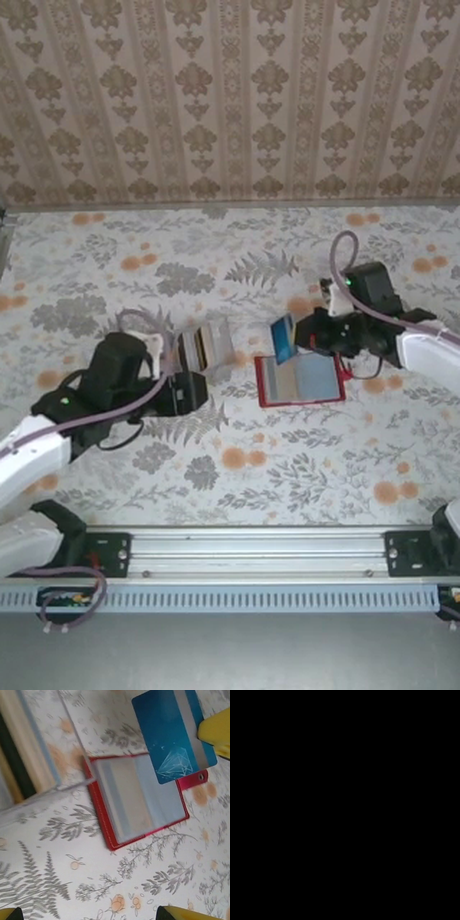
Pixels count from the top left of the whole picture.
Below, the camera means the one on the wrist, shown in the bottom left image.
### What forward advance puts the fingertips level with the blue card located at (172, 734)?
A. 6.9 centimetres
B. 10.5 centimetres
C. 16.0 centimetres
C.

### Determine if the blue card located at (172, 734) is positioned left of the end effector.
A. Yes
B. No
B.

### Robot, how far up or down in your own frame do you need to shift to line up with the blue card located at (172, 734)?
A. 6.1 centimetres up
B. 6.1 centimetres down
A.

